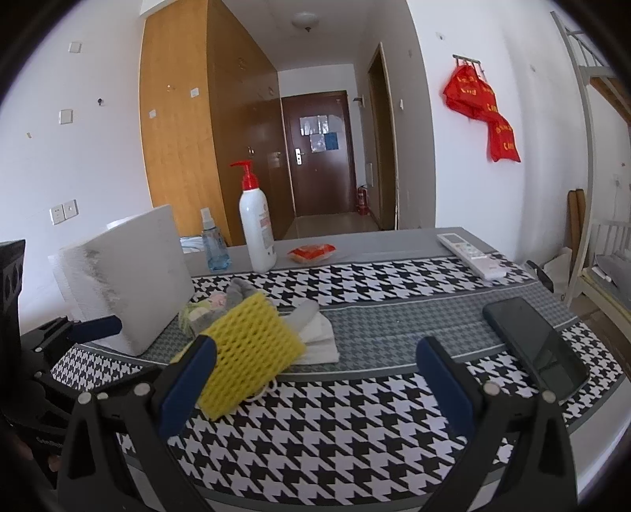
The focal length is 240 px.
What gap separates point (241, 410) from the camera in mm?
177

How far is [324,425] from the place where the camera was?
0.160 metres

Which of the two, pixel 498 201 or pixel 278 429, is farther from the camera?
pixel 498 201

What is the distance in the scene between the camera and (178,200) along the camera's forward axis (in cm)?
138.9

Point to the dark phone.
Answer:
(536, 343)

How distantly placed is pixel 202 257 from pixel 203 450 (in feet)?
1.580

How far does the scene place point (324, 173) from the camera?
361.6 cm

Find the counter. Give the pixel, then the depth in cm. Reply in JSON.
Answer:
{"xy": [355, 433], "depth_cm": 15.0}

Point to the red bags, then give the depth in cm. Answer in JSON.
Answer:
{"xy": [485, 114], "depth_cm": 86.2}

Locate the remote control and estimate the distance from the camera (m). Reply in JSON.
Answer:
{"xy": [473, 256], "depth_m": 0.344}

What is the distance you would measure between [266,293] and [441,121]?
4.244 feet

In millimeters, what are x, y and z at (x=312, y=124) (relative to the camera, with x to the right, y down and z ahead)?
(-53, -2223, 3275)

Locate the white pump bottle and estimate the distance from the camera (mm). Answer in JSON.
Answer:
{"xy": [258, 232], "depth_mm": 396}

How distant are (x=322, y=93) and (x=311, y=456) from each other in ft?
13.335

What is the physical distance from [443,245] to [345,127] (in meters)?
3.542

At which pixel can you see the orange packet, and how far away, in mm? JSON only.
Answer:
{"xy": [312, 252], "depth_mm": 424}

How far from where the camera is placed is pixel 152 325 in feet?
0.871

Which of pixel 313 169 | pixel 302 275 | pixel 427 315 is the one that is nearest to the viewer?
pixel 427 315

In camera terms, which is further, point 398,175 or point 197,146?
point 398,175

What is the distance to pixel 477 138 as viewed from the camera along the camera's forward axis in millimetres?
1007

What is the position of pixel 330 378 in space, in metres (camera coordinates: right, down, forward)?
(0.013, 0.101, 0.204)

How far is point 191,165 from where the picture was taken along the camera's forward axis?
1287mm

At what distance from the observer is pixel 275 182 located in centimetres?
275.3
